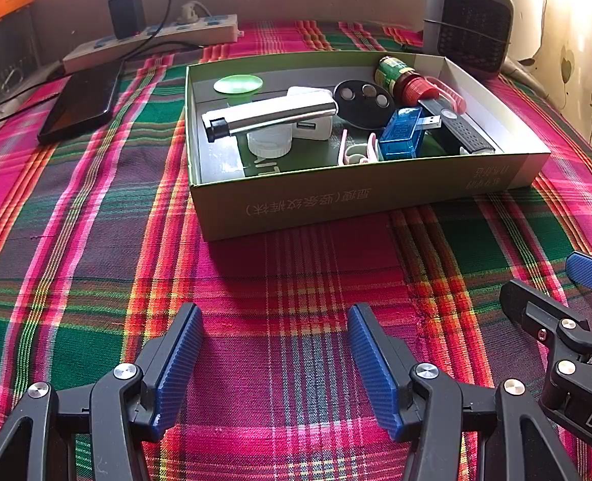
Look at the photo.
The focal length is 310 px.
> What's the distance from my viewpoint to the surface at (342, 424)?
~10.1 centimeters
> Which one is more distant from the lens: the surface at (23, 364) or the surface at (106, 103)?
the surface at (106, 103)
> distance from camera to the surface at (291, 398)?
~10.7 centimeters
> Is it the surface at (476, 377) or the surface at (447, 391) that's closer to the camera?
the surface at (447, 391)
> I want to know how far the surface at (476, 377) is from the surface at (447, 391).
~6.2 centimeters
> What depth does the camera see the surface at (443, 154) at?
~19.9 centimeters
